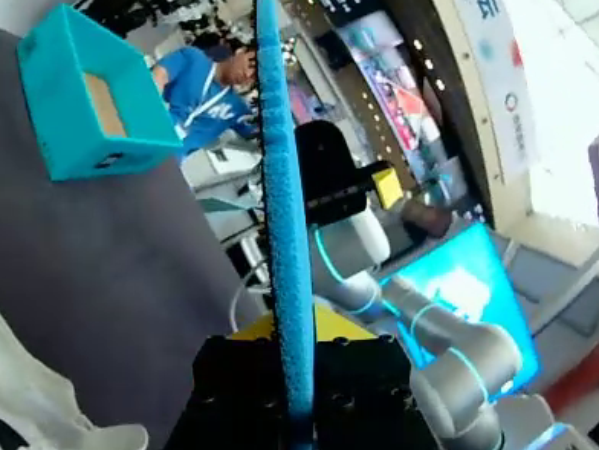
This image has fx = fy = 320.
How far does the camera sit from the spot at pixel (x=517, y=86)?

around 4.68m

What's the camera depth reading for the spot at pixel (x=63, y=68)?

around 0.38m

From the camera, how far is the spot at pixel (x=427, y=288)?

around 1.53m

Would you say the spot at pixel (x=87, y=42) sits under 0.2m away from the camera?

no

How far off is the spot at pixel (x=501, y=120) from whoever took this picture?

around 4.91m

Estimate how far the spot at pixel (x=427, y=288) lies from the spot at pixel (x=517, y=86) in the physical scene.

around 5.49m

